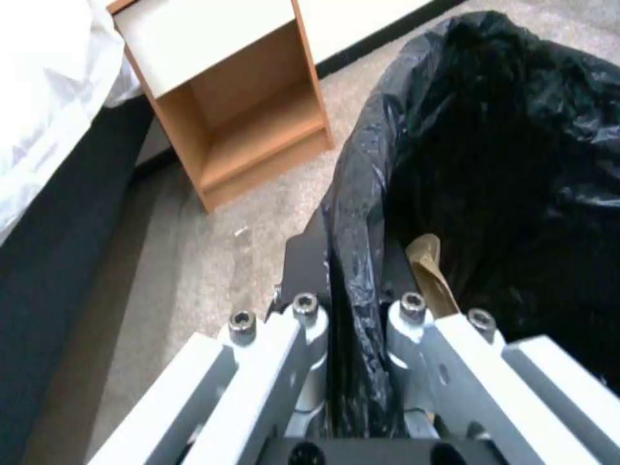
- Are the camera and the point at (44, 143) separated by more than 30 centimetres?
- Yes
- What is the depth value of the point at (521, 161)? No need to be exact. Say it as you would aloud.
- Eighteen centimetres
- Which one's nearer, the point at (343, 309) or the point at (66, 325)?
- The point at (343, 309)
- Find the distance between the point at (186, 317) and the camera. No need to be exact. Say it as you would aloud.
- Seventy-two centimetres
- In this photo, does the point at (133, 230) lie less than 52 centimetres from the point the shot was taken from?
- No
